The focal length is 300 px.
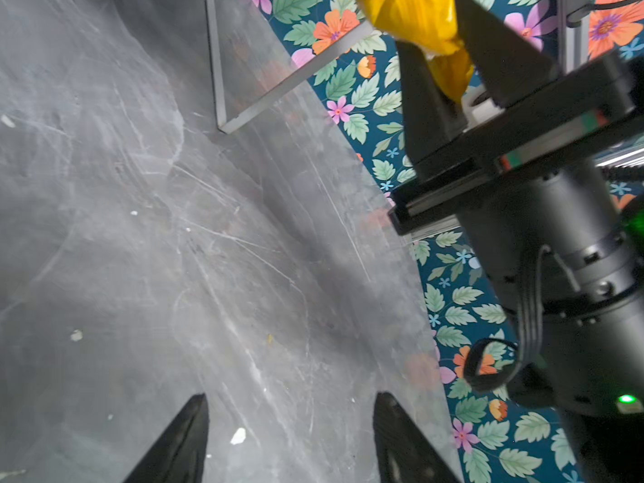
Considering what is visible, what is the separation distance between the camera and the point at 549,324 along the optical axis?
0.146 metres

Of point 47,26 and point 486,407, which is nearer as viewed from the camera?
point 47,26

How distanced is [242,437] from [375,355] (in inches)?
10.48

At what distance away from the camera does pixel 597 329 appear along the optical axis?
0.441 ft

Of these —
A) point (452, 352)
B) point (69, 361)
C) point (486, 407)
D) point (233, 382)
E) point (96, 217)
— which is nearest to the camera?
point (69, 361)

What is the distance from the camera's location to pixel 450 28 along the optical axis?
0.124m

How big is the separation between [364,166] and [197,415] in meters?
0.674

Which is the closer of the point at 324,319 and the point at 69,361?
the point at 69,361

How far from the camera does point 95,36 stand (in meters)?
0.192

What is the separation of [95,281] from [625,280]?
238 millimetres

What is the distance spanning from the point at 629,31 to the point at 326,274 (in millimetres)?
646

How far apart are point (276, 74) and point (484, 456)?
0.809 m

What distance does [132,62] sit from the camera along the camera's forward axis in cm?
21.4

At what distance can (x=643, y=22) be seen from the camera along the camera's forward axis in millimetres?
544

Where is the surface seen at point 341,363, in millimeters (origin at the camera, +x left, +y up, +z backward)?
(-20, -128, -347)

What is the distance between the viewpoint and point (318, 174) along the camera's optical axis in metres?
0.457

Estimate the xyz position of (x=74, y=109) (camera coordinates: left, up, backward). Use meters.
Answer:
(0.146, 0.073, -0.166)

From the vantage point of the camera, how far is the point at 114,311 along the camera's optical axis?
15.5 cm

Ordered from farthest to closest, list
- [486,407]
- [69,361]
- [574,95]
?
[486,407] > [69,361] > [574,95]

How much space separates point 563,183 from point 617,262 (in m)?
0.035

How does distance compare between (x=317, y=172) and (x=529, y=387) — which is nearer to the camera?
(x=529, y=387)

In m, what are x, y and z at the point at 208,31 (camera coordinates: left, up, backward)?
(0.122, 0.211, -0.313)

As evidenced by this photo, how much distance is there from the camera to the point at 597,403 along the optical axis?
0.480 feet
